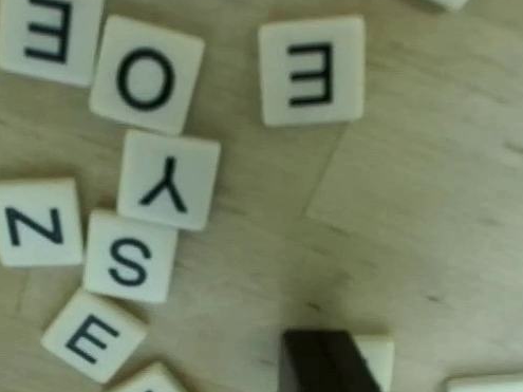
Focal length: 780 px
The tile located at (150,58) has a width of 2 centimetres.
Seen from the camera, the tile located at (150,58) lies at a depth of 14 centimetres.
